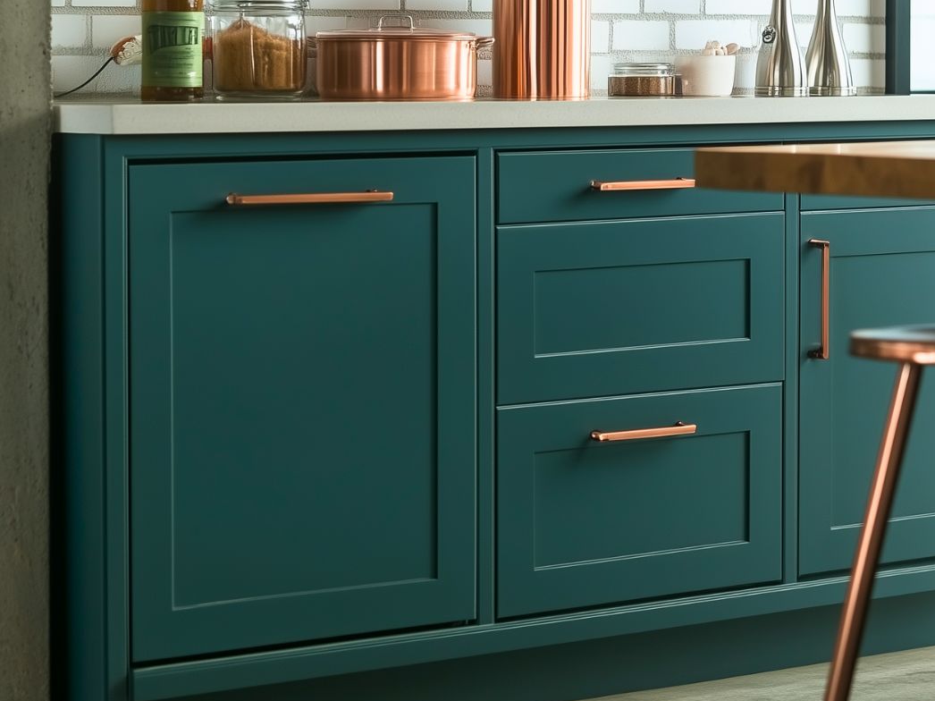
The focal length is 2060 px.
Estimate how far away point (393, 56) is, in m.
3.598
